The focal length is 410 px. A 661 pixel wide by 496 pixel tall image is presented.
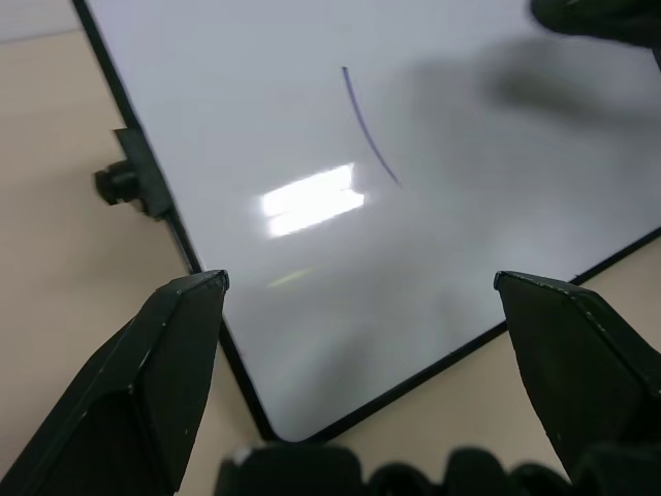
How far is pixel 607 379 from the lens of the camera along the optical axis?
0.065 m

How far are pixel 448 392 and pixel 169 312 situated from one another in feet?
0.423

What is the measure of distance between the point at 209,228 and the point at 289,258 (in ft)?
0.102

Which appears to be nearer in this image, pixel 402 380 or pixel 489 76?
pixel 402 380

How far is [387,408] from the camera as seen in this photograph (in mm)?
160

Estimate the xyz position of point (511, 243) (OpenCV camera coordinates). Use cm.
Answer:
(8.3, -0.3, 18.6)

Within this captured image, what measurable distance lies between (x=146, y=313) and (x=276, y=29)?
0.137 meters

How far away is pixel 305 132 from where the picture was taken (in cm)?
16.2

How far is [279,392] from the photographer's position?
14.7 centimetres

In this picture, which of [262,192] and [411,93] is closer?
[262,192]

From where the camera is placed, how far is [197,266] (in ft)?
0.471

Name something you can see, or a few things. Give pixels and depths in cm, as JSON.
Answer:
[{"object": "small black knob", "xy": [122, 185], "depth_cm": 13.8}]

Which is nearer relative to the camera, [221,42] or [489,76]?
[221,42]

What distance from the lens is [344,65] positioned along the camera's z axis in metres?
0.171

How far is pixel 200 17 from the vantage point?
0.509 ft

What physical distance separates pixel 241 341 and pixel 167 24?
0.121 m

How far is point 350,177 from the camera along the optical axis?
0.544ft

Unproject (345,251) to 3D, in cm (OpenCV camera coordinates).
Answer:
(0.6, 0.1, 16.1)
